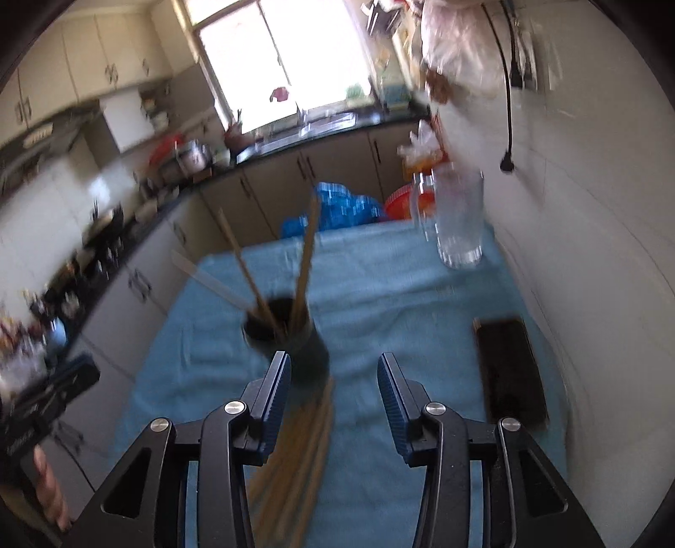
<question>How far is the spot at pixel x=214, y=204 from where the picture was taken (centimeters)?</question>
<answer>151</answer>
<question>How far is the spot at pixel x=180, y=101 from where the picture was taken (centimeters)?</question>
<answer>136</answer>
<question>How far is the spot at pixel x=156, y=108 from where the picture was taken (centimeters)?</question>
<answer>131</answer>
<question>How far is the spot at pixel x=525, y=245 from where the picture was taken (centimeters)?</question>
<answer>48</answer>
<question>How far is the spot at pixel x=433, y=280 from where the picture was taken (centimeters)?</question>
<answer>39</answer>
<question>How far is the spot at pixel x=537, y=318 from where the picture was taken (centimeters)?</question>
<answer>46</answer>
